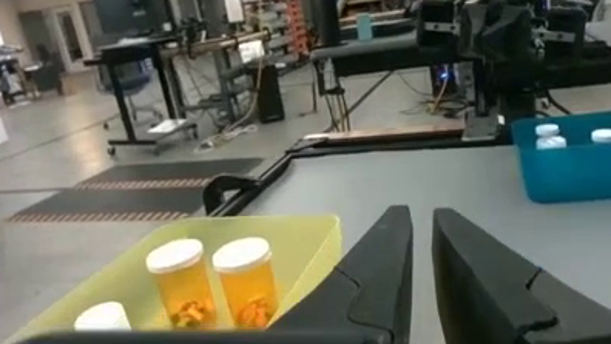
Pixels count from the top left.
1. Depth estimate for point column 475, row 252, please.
about 8 centimetres
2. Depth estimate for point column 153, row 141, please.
about 408 centimetres
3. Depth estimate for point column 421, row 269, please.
about 49 centimetres
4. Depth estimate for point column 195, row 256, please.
about 46 centimetres
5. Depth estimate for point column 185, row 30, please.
about 427 centimetres
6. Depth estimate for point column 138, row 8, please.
about 408 centimetres
